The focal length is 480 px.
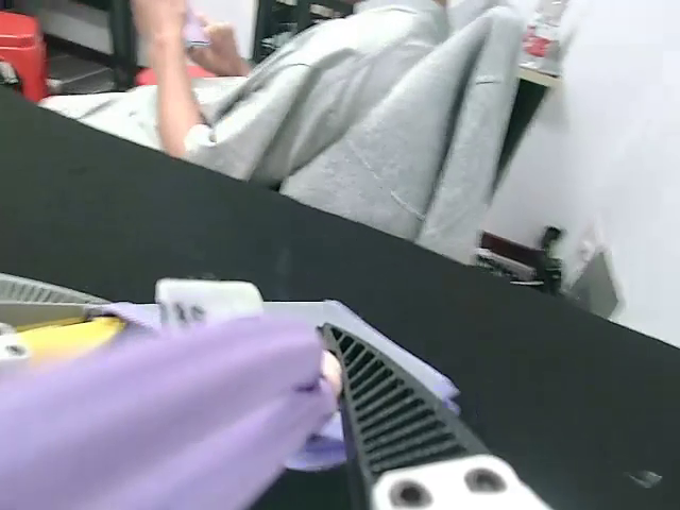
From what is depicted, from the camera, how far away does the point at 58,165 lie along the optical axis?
1.564 feet

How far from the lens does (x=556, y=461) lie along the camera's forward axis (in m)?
0.341

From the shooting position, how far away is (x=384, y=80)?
56.6cm

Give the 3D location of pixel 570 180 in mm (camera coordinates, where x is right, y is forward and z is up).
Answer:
(822, 1796, 281)

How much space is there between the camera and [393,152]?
573 mm

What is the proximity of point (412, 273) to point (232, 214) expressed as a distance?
0.623ft

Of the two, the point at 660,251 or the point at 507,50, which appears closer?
the point at 507,50

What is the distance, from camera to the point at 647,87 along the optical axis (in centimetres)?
153.5

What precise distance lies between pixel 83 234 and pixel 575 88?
67.34 inches

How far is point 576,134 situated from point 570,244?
0.400 meters

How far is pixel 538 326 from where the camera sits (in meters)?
0.453

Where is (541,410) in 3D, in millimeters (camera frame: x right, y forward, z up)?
(149, 374, -121)

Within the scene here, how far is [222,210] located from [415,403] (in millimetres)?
417

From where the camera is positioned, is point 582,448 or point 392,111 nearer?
point 582,448

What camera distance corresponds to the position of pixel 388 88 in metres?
0.569

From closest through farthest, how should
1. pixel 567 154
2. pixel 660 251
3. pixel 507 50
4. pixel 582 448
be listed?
pixel 582 448, pixel 507 50, pixel 660 251, pixel 567 154

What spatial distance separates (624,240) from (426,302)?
1178mm

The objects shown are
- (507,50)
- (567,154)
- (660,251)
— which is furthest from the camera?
(567,154)

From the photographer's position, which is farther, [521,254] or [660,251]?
[521,254]

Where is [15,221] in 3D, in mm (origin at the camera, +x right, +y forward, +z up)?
(-280, 402, 28)

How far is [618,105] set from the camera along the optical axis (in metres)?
1.605

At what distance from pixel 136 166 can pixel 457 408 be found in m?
0.398

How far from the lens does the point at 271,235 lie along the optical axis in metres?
0.469
